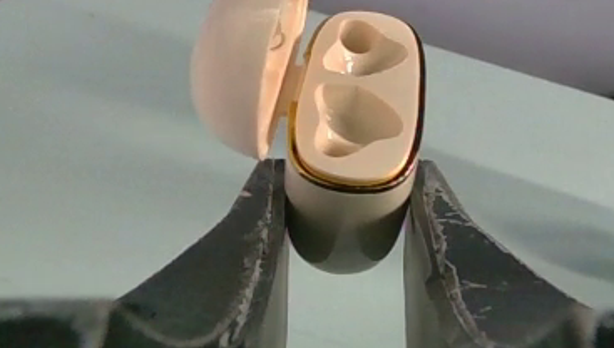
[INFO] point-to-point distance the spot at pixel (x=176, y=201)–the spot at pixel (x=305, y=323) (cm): 15.6
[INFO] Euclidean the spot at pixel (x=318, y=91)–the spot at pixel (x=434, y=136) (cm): 61.4
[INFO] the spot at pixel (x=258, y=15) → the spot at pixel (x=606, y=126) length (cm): 74.3
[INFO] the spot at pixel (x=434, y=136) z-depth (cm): 72.3
